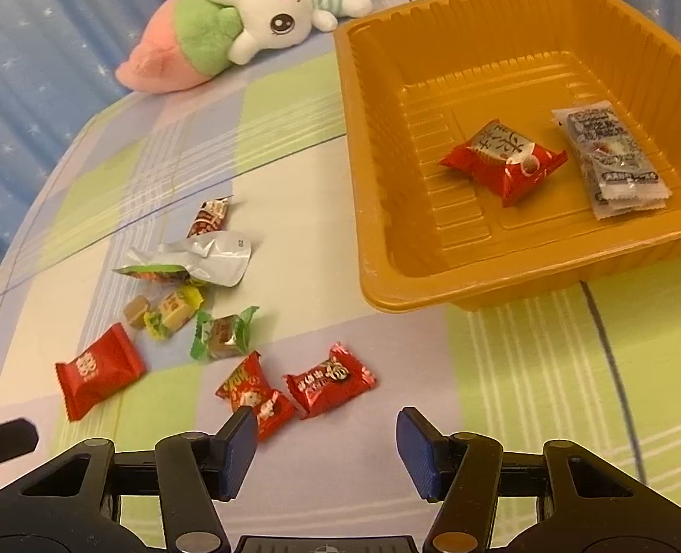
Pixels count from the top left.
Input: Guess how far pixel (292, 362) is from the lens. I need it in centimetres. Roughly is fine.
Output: About 23 centimetres
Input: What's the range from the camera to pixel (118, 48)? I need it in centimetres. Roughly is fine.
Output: About 68 centimetres
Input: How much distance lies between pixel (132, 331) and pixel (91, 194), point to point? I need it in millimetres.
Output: About 283 millimetres
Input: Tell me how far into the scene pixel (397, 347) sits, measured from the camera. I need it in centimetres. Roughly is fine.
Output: About 21 centimetres
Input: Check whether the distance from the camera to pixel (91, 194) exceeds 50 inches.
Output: No
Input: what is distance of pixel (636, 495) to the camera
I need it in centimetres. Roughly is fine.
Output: About 6 centimetres
